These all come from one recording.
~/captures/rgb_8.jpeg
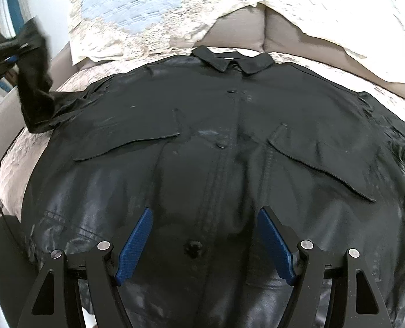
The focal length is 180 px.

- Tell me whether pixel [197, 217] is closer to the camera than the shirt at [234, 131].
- Yep.
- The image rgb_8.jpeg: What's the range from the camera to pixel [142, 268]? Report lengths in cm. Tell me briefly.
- Roughly 12.0 centimetres.
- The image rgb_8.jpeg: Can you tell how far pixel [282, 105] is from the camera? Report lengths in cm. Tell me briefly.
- It's roughly 22.7 centimetres from the lens.
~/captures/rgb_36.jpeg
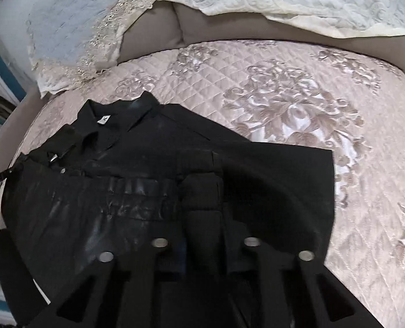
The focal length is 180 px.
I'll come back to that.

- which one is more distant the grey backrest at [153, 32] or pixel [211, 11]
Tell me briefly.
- The grey backrest at [153, 32] is the more distant one.
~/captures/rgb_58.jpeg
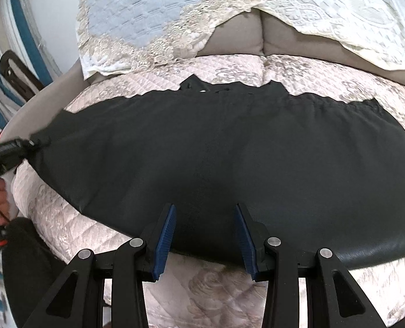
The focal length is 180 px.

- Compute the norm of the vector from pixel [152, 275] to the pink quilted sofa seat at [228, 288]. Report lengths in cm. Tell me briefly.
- 8.2 centimetres
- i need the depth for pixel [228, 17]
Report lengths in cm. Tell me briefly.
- Roughly 32.7 centimetres from the viewpoint.
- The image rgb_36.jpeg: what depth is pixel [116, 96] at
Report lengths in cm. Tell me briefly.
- I'd say 33.5 centimetres.
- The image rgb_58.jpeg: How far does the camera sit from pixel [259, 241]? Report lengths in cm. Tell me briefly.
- It's about 7.6 centimetres away.
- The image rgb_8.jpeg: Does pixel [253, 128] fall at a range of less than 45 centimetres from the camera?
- Yep.
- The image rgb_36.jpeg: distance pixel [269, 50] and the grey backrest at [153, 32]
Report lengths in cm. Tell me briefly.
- Around 29.1 centimetres, point to point.
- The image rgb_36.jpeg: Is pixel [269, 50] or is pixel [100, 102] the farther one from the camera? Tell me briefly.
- Pixel [100, 102] is farther.
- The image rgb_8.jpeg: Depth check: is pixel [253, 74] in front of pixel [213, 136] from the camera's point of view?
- Nope.
